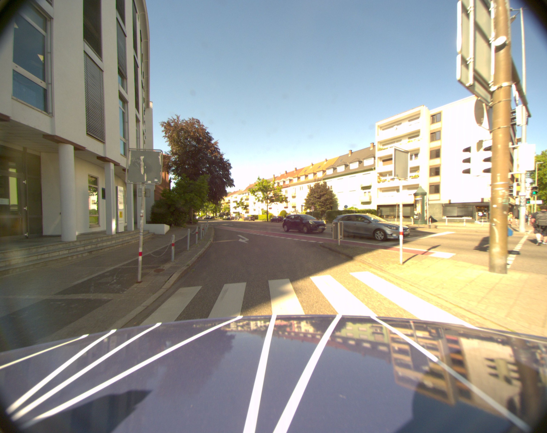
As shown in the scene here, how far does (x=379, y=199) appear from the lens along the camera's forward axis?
34.8 meters

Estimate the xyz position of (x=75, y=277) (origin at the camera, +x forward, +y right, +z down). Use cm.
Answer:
(507, -524, 155)

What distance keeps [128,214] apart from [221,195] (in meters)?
22.4

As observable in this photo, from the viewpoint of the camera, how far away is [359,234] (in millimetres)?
10865

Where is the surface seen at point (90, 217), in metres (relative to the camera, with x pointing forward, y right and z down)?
(9.94, -9.55, -0.04)

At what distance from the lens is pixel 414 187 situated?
31.5m

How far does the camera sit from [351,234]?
11.3 meters

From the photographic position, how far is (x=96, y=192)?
10480 millimetres

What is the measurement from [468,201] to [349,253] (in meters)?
32.8

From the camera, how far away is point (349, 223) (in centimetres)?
1144

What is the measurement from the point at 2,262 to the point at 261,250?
7.78 metres

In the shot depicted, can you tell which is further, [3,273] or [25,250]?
[25,250]

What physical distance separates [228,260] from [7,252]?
6267 mm

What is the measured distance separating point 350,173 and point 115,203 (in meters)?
40.0

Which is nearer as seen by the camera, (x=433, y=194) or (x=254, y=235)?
(x=254, y=235)

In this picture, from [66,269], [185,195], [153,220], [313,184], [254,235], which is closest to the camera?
[66,269]

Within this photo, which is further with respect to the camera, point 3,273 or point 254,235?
point 254,235

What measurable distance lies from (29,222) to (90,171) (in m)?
3.37

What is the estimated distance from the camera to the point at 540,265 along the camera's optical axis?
18.3 feet

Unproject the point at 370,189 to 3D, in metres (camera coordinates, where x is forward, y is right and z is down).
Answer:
(37.13, 18.47, -5.53)

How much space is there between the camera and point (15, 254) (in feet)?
17.8

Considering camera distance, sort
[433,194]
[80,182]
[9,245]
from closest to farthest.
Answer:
1. [9,245]
2. [80,182]
3. [433,194]

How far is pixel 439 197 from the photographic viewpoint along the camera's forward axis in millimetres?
30352
